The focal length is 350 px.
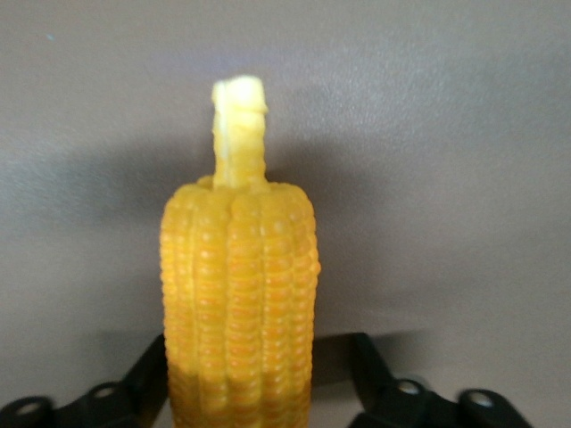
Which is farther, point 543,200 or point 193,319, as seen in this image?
point 543,200

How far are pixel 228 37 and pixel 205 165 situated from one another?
45mm

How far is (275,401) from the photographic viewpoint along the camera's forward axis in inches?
4.31

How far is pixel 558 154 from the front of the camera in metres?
0.125

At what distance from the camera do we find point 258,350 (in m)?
0.107

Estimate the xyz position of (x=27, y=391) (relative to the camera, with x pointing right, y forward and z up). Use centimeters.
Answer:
(-11.2, 14.8, -7.6)

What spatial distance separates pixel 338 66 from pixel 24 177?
0.124 meters

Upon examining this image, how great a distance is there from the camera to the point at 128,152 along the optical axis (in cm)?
12.8

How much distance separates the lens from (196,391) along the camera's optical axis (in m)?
0.109

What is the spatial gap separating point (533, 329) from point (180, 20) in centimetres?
17.9

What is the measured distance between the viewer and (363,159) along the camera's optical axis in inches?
4.98

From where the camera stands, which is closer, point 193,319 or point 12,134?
point 193,319

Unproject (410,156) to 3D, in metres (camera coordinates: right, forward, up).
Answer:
(0.045, 0.126, 0.022)

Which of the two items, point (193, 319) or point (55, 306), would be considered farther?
point (55, 306)

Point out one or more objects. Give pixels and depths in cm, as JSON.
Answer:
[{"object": "cob", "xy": [239, 285], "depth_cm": 10.2}]

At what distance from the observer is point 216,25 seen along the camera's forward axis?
0.119m

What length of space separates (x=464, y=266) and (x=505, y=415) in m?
0.054

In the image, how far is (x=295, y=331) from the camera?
0.360 ft
